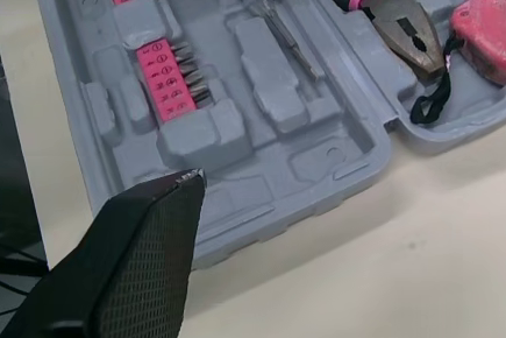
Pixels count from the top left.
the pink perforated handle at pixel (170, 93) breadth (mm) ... 16
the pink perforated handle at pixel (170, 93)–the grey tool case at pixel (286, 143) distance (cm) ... 5.7
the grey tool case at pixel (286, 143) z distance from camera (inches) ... 8.1
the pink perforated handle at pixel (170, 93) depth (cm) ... 20.7
